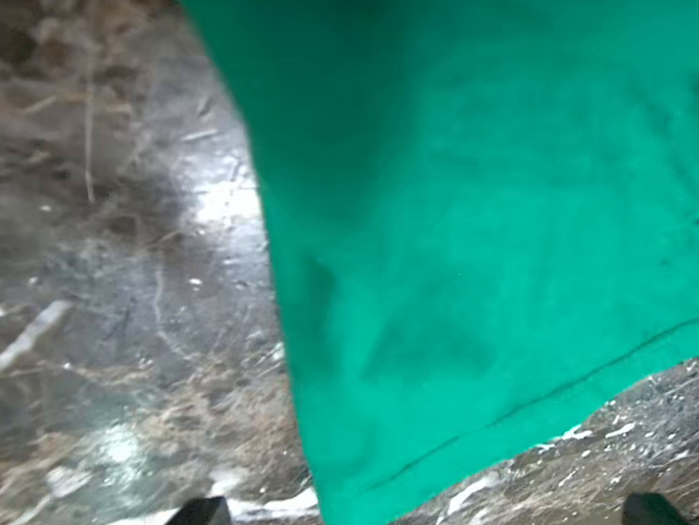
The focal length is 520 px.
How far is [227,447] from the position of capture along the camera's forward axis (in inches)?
6.04

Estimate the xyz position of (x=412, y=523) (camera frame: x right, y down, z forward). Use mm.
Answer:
(26, 94, 208)

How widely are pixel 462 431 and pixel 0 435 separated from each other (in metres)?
0.118

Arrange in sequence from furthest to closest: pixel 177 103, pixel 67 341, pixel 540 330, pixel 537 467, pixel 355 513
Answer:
pixel 537 467, pixel 355 513, pixel 540 330, pixel 67 341, pixel 177 103

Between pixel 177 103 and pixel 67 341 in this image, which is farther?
pixel 67 341

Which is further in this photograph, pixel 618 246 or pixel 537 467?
pixel 537 467

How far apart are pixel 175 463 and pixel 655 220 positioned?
0.142 metres

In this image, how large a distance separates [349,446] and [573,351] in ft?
0.238

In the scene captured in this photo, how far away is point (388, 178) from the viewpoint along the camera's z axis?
4.16 inches

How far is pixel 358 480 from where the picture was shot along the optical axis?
0.536 ft

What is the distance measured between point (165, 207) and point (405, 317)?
60mm

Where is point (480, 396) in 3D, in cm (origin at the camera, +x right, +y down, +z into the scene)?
(4.0, 3.8, 15.7)

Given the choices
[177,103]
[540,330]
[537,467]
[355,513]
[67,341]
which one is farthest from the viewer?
[537,467]

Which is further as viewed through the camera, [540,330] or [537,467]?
[537,467]

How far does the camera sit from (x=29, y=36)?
0.280 ft

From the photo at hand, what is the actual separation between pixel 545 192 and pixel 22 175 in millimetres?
103

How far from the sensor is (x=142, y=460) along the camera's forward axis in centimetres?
14.7

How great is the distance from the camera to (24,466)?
138 millimetres

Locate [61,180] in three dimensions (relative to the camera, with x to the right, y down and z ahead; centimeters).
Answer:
(-5.0, -1.4, 10.0)

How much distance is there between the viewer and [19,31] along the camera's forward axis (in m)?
0.085

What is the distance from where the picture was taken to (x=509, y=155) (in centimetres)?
11.0

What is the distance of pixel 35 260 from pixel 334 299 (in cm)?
5.7

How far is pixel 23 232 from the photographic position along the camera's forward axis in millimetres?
104
